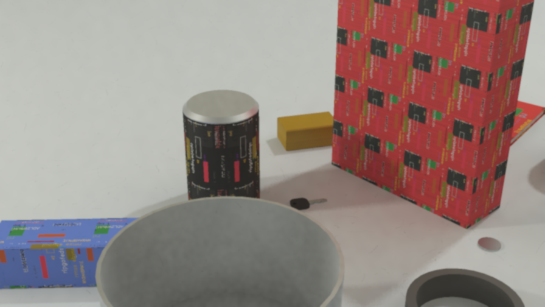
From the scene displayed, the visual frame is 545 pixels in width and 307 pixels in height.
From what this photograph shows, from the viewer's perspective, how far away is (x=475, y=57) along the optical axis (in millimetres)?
638

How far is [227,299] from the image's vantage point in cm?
60.8

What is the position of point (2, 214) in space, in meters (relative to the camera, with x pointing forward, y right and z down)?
(0.733, -0.271, 0.061)

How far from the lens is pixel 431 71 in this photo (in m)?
0.678

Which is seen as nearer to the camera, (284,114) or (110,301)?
(110,301)

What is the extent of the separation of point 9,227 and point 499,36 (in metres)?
0.453

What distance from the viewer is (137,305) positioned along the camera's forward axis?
57.2 centimetres

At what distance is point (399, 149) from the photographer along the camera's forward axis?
2.427 feet

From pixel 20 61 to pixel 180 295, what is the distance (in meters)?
0.652

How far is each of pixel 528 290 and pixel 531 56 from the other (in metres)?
0.602

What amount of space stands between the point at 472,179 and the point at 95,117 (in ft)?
1.610

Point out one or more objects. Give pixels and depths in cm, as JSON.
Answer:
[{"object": "can", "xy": [222, 145], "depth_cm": 68.5}, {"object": "coin", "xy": [489, 244], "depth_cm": 68.2}, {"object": "key", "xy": [305, 203], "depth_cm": 74.6}, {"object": "block", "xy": [305, 130], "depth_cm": 84.7}]

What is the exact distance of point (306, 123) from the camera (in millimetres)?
856

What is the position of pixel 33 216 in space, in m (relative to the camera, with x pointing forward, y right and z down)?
(0.730, -0.238, 0.063)

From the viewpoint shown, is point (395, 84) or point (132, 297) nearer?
point (132, 297)

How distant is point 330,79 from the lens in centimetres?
105.2

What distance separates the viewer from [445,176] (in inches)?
27.79

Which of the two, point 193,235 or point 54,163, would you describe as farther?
point 54,163
